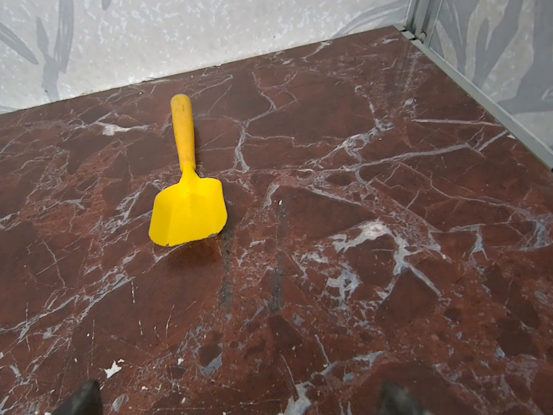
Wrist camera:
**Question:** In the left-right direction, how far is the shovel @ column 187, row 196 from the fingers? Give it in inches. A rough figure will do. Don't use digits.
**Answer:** two inches left

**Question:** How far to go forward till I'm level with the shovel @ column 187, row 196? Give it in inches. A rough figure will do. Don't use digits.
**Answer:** nine inches

